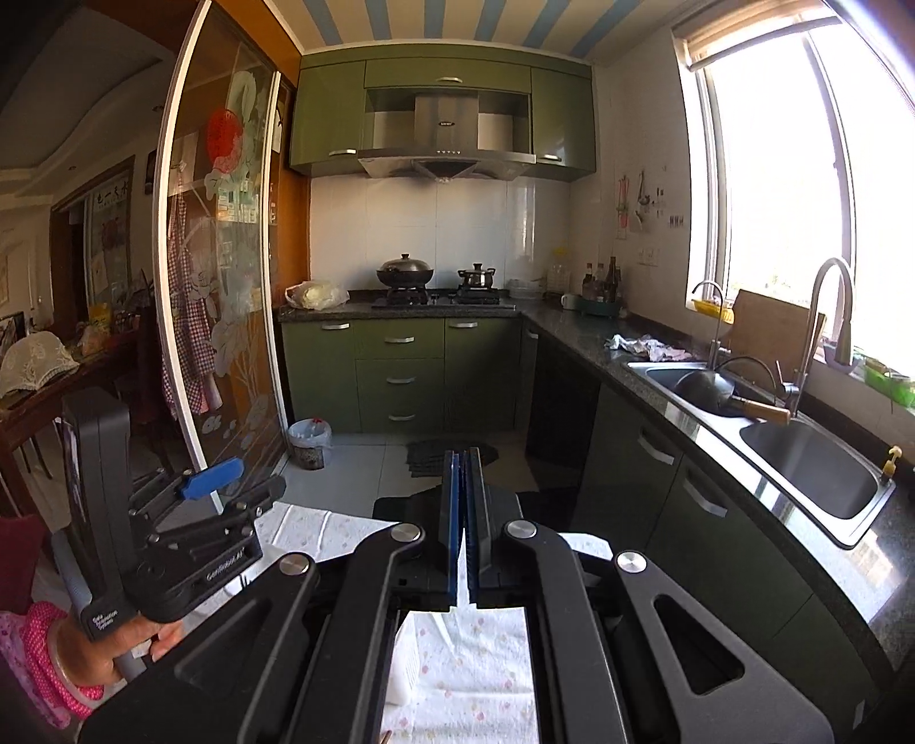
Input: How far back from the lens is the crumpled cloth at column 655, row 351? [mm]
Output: That's 1013 mm.
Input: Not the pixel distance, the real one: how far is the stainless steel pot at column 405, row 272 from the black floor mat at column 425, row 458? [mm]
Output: Looks like 1004 mm.
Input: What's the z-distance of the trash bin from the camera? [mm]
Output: 1673 mm, roughly.
